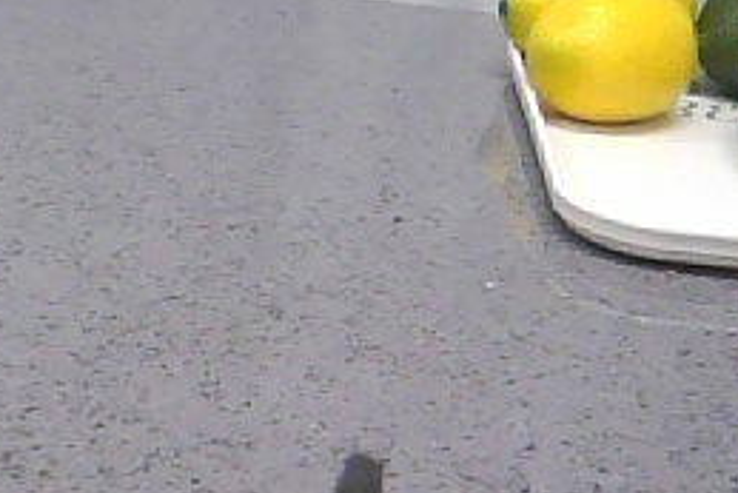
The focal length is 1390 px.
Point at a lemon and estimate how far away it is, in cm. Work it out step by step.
Pixel: (611, 52)
Edges: (525, 52), (696, 52)
Span in the image = 696 - 525 = 171 px
Actual span ≈ 6.8 cm
Distance from the camera = focal length · actual span / span in the image = 1390 · 6.8 / 171 = 55.3 cm
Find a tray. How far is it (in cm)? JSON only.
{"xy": [693, 186], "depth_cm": 50.9}
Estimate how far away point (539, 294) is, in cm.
40.4
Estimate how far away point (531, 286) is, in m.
0.411
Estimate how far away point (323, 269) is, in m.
0.407
